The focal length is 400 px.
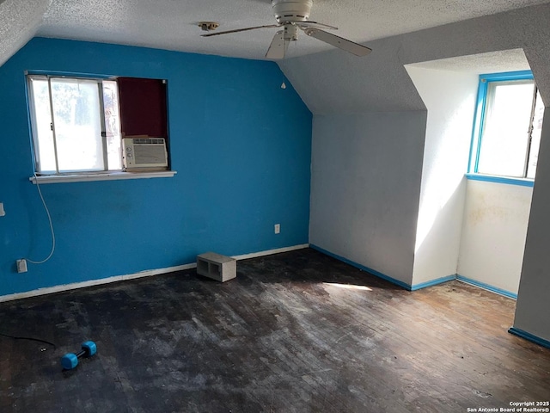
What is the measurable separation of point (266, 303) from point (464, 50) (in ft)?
7.90

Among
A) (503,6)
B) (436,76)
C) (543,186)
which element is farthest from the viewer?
(436,76)

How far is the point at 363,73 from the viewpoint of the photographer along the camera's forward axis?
349 centimetres

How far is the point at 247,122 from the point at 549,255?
2.91m

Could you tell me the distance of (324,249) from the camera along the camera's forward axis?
4.70 m

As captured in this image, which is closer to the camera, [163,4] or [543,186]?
[163,4]

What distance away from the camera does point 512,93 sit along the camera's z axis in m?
3.48

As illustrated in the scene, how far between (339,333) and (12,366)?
7.07 ft

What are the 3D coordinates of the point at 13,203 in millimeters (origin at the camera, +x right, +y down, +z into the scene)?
(-2135, -25, 3227)

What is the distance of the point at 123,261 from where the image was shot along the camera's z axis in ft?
12.4

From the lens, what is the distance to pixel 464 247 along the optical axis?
388 centimetres

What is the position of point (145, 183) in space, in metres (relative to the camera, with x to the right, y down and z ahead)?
(-1.23, -0.22, 3.75)

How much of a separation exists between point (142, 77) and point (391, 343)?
10.0ft

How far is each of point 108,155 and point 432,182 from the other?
297cm

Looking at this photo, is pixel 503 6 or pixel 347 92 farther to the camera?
pixel 347 92

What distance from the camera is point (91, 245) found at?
358 centimetres

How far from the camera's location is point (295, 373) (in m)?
2.42

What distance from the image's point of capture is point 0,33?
1.76 metres

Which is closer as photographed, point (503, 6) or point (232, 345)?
point (503, 6)

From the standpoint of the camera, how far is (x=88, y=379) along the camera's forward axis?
2348mm

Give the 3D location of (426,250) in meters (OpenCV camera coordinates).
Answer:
(1.41, 0.41, 3.69)

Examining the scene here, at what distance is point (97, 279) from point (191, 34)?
231cm

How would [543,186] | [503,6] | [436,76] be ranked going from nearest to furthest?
[503,6], [543,186], [436,76]
